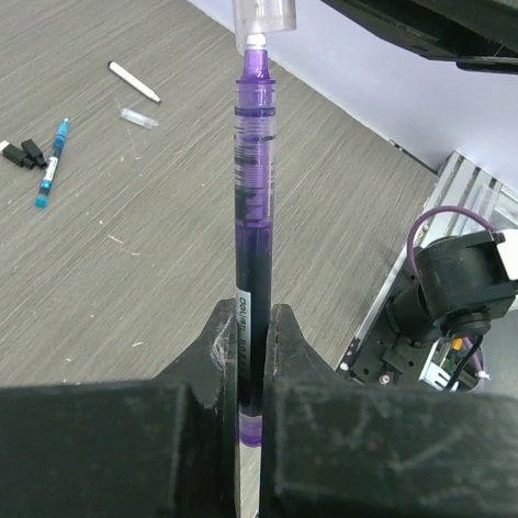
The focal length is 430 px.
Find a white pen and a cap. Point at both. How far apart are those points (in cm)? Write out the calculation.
White pen: at (114, 67), depth ≈ 54.2 cm
Cap: at (258, 14), depth ≈ 8.7 cm
Difference across the image ≈ 26.5 cm
Depth difference = 54.2 - 8.7 = 45.5 cm
Total distance = √(difference across the image² + depth difference²) = √(26.5² + 45.5²) = 52.7 cm
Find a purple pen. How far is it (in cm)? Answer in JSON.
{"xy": [256, 102], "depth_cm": 9.2}
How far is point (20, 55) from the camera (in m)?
0.518
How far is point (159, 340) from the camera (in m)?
0.413
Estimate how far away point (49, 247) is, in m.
0.423
